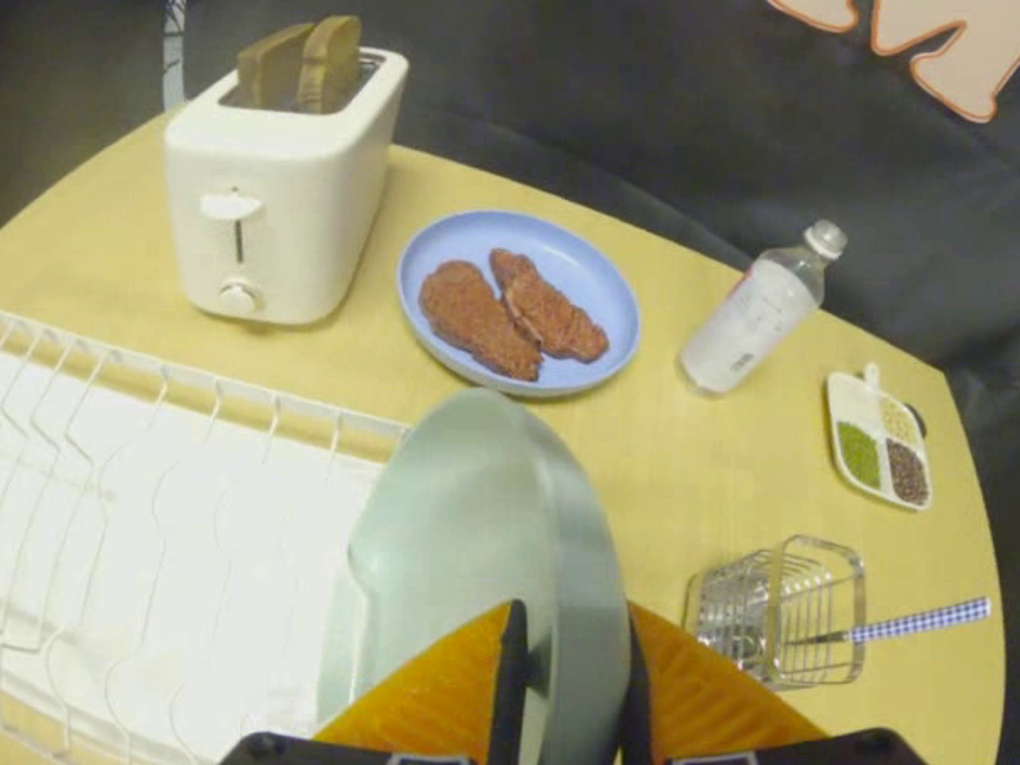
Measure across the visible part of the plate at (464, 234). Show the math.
True size ≈ 21.2 cm
Edge pixels: (399, 267), (637, 341)
Size in pixels = √((637 - 399)² + (341 - 267)²) = 249 px
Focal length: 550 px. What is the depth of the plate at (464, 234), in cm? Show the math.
Depth = focal length × true size / size in pixels = 550 × 21.2 / 249 = 46.8 cm
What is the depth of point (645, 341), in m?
0.50
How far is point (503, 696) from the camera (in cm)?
9.4
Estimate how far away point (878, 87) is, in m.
0.49
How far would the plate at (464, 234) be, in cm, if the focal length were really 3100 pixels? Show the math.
Depth = focal length × true size / size in pixels = 3100 × 21.2 / 249 = 263.9 cm
